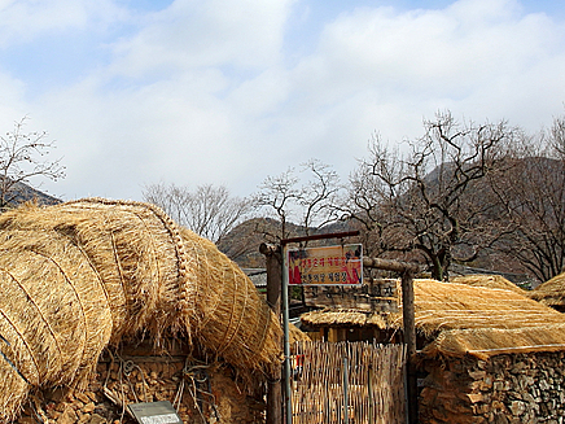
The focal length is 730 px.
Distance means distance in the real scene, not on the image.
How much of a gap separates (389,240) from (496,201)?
6251 mm

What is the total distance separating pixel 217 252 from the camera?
913 cm

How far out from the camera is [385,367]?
1060 cm

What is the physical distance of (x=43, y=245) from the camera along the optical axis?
7.89 meters

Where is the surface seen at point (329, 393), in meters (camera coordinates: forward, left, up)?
(9.84, -0.55, -2.29)

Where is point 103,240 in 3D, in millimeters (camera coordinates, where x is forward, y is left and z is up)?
(8141, 2024, -331)

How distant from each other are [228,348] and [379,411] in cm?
257

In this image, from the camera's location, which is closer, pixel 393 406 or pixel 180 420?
pixel 180 420

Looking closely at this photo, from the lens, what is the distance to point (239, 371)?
30.5 ft

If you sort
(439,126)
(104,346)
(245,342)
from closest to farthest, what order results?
1. (104,346)
2. (245,342)
3. (439,126)

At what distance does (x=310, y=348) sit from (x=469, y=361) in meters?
2.24

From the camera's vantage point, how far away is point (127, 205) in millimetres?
9081

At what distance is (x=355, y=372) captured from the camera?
10154 mm

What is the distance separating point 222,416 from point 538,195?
27148mm

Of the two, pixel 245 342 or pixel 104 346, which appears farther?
pixel 245 342

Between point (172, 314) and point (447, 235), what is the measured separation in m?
17.8

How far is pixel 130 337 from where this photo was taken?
8192mm

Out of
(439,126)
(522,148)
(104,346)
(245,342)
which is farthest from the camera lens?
(522,148)

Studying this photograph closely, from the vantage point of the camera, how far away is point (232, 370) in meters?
9.30

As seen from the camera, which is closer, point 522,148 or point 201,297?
point 201,297

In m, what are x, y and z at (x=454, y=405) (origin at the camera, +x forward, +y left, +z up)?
(10.60, -2.21, -2.54)

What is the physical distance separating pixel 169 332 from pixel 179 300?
1.62 ft

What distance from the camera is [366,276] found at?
13.1 meters
